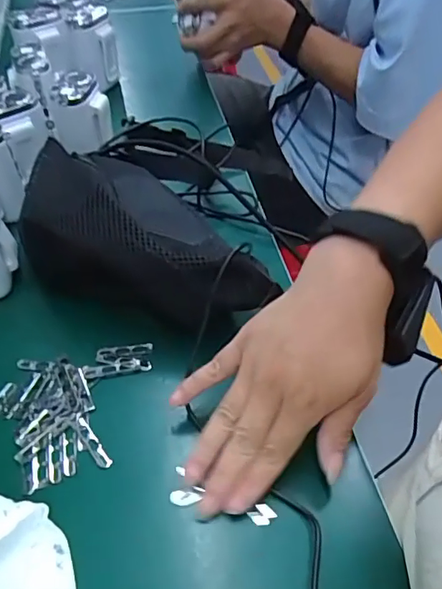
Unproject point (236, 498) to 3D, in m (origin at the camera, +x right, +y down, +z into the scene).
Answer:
(0.010, 0.126, 0.284)

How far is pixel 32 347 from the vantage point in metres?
0.437

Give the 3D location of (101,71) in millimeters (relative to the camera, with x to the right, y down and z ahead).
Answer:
(-162, -291, 754)

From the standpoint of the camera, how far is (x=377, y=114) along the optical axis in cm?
70.5

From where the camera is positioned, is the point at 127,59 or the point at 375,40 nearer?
the point at 375,40

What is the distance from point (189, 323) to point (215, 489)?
13.5 centimetres

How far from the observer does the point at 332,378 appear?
0.930 feet

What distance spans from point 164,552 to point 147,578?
0.018m

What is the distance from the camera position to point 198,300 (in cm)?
36.7

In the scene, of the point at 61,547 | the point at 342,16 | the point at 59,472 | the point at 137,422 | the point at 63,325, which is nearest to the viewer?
the point at 61,547

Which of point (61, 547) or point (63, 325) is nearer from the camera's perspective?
point (61, 547)

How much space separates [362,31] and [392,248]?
63.8cm

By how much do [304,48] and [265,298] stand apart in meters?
0.523

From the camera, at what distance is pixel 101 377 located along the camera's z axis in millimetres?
372

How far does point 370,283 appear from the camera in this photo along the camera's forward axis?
0.930ft

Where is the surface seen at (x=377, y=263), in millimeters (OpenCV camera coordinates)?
(90, -15, 288)

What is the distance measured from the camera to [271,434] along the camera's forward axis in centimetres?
29.1

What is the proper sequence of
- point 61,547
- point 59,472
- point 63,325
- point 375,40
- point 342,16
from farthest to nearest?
point 342,16 > point 375,40 > point 63,325 > point 59,472 > point 61,547

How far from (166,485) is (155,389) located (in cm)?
8.1

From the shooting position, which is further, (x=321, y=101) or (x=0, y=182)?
(x=321, y=101)

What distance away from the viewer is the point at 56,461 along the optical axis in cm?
31.8

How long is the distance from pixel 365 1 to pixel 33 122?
1.696 ft

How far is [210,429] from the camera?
30.6cm
